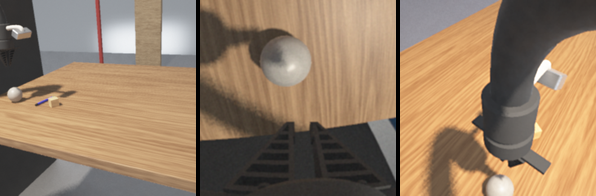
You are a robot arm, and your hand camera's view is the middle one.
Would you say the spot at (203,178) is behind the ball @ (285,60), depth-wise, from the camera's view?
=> yes
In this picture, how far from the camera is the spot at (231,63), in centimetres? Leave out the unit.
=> 26.0
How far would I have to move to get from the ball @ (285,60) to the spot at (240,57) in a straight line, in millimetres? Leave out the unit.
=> 79
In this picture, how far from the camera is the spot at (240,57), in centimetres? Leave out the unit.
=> 25.7
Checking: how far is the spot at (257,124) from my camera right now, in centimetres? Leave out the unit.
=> 31.3
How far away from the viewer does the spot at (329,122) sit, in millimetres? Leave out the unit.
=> 320
